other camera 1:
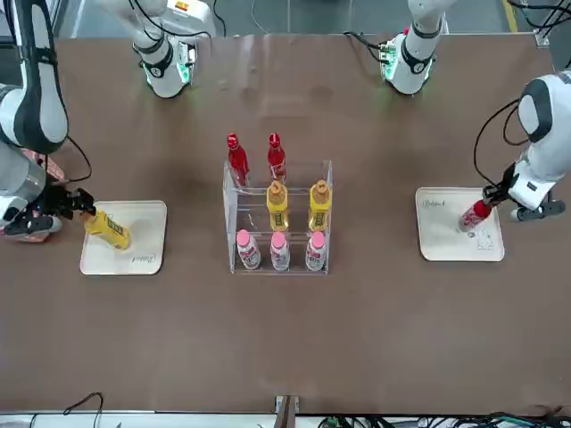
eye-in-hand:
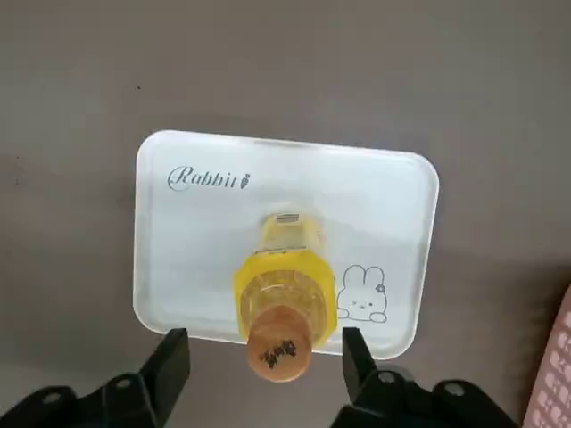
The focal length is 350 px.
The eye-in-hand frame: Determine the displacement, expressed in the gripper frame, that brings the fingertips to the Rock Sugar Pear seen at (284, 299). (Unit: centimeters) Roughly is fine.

right 1 centimetre; up 1 centimetre; forward 2 centimetres

